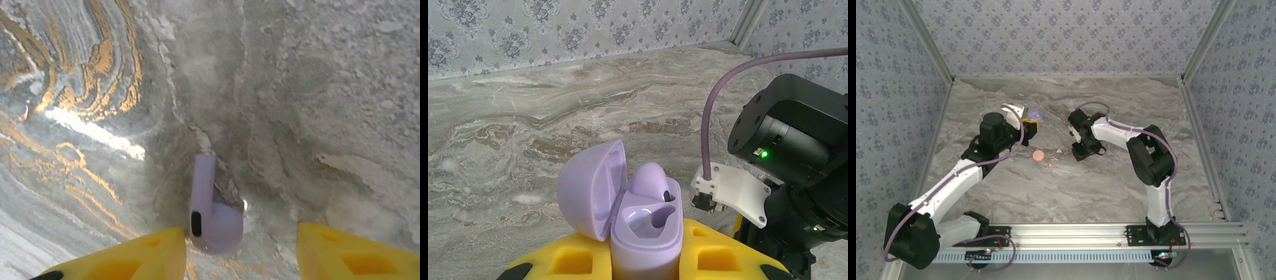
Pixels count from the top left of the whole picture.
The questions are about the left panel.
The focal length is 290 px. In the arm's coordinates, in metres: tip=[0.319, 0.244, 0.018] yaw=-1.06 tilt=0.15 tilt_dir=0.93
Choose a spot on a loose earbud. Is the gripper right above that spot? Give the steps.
Loose earbud: pixel (210, 213)
Spot straight below the gripper: (240, 238)
Error right in the picture ~ -0.009 m
Error up in the picture ~ 0.011 m
Picture right, in the arm's axes = (cos(yaw), sin(yaw)) = (cos(-1.06), sin(-1.06)) = (0.489, -0.872)
Picture up, in the arm's axes = (-sin(yaw), cos(yaw)) = (0.872, 0.489)
Move = error right * picture right + error up * picture up = -0.009 * (0.489, -0.872) + 0.011 * (0.872, 0.489) = (0.005, 0.013) m
Target = tip + move = (0.319, 0.244) + (0.005, 0.013) = (0.324, 0.257) m
Distance to move = sqrt(0.005**2 + 0.013**2) = 0.014 m
Lined up (within 0.02 m)? 0.014 < 0.02, so yes
